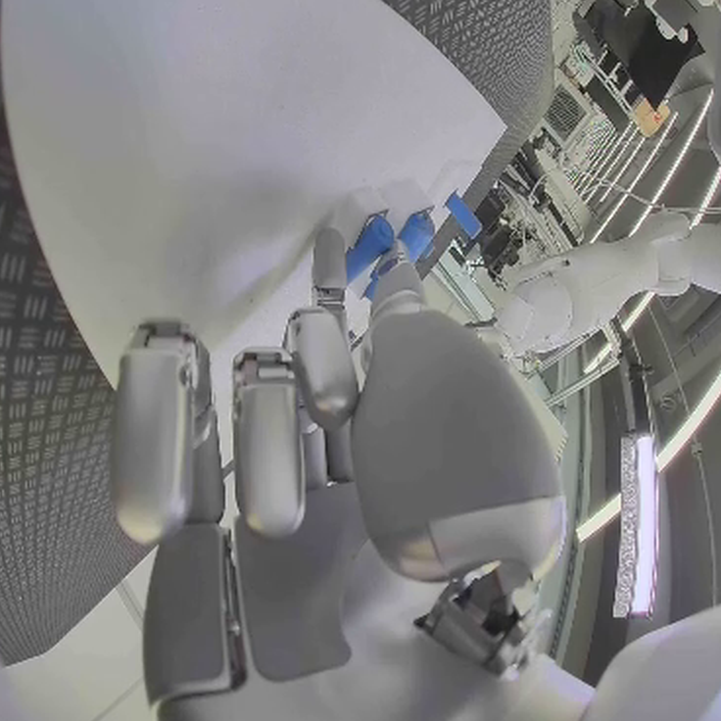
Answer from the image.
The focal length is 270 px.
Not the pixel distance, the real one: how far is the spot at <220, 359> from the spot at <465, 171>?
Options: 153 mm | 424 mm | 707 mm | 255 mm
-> 255 mm
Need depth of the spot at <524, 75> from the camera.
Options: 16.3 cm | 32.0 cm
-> 16.3 cm
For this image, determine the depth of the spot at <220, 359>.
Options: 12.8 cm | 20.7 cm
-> 12.8 cm
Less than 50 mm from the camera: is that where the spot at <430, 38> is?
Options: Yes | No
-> No
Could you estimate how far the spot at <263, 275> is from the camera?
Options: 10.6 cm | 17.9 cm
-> 10.6 cm
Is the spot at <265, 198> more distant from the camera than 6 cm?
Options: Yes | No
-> Yes
